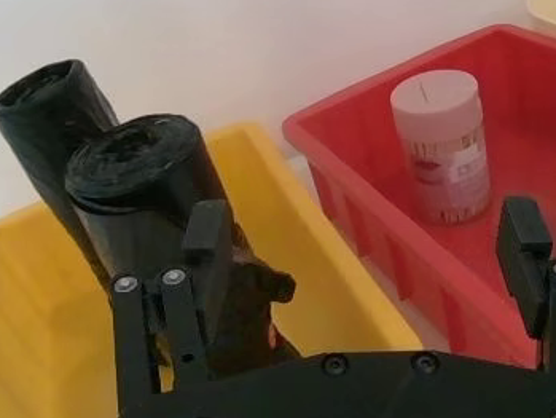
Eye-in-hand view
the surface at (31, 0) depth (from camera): 15.3 in
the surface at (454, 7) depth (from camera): 19.3 in
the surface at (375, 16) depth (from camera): 18.5 in
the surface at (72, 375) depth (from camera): 15.2 in
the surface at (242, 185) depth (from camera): 16.6 in
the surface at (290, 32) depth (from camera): 17.8 in
